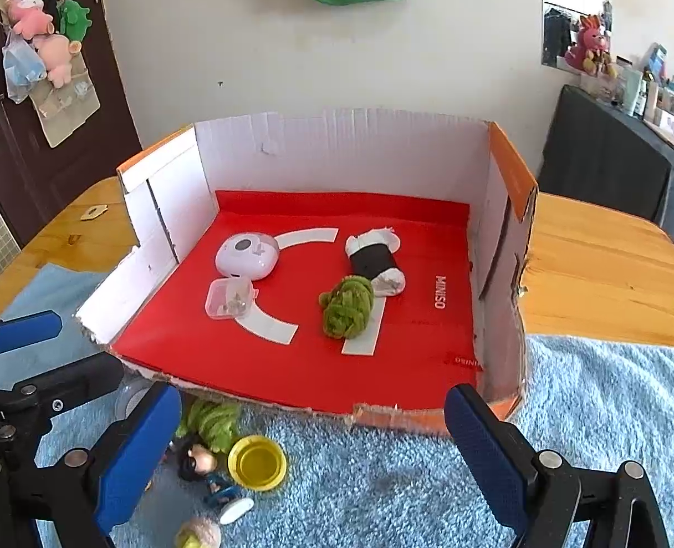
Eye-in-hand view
The spot at (426, 142) appears at a camera distance of 265 millimetres.
The distance from the camera to the spot at (560, 412) comes out to 168 millimetres.
The vector from the spot at (560, 412) to the spot at (163, 328) has a length of 285 millimetres.
The 3D distance between the spot at (98, 190) and the spot at (459, 188) comes to 589 millimetres.
Of the spot at (459, 188) and the spot at (561, 143), the one farther from the camera is the spot at (561, 143).
A string stretched from the spot at (405, 202) to the spot at (426, 142) would measure 61 millimetres.
